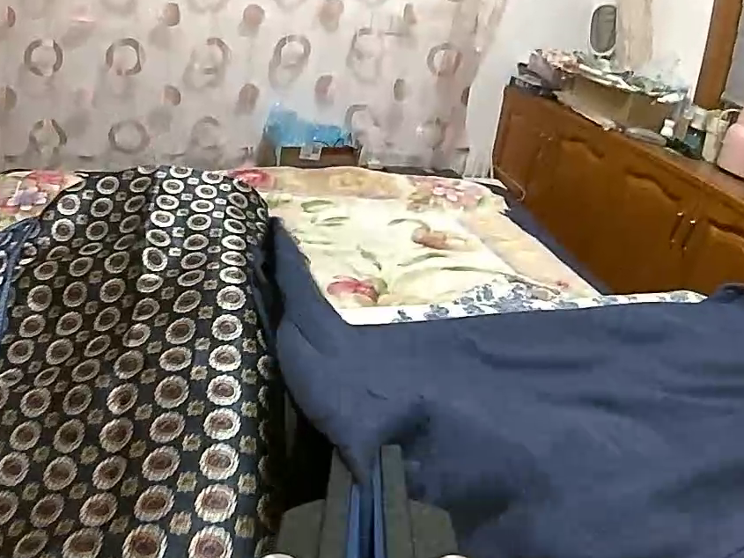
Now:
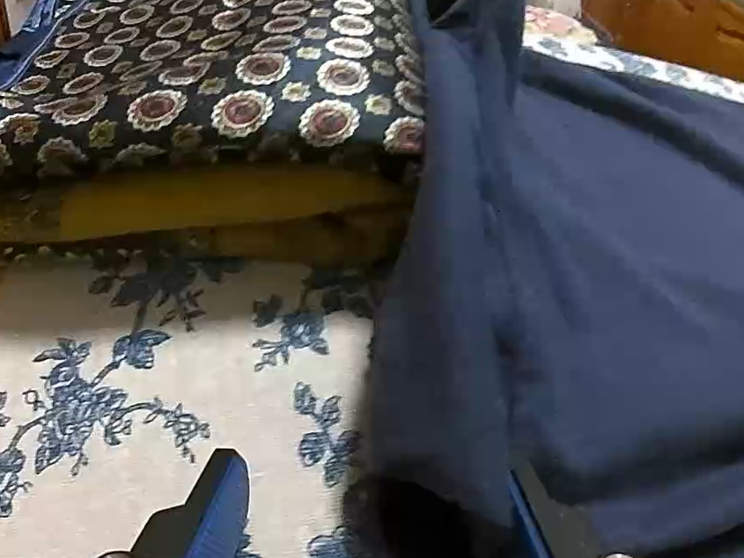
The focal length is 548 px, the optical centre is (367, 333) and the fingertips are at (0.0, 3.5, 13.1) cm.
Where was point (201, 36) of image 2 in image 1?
[92, 458]
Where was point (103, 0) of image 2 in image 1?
[5, 357]
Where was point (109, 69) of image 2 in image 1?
[21, 492]
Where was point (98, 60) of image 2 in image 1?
[9, 476]
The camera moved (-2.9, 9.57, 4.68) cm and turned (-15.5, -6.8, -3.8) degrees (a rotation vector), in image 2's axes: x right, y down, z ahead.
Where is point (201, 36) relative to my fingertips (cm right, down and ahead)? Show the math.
Same point in image 1: (92, 458)
Lens distortion: too large to triangulate
Depth by eye ≈ 17.1 cm
Right of the camera ≈ -6.0 cm
Down from the camera ≈ -10.8 cm
Offset = (right, down, depth) - fingertips = (-6.0, -10.8, 17.1) - (0.0, 3.5, 13.1) = (-6.0, -14.3, 4.0) cm
Between the fingers? no
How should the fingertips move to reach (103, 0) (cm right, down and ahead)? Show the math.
Same point in image 1: (5, 357)
Lens distortion: too large to triangulate
Depth by eye ≈ 20.4 cm
Right of the camera ≈ -12.7 cm
Down from the camera ≈ -16.0 cm
Offset = (right, down, depth) - fingertips = (-12.7, -16.0, 20.4) - (0.0, 3.5, 13.1) = (-12.7, -19.5, 7.3) cm
Between the fingers? no
